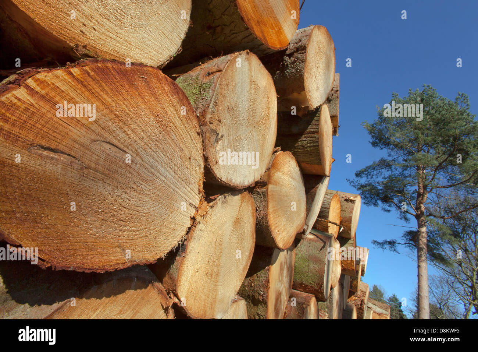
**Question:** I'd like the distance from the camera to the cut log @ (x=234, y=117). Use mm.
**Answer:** 984 millimeters

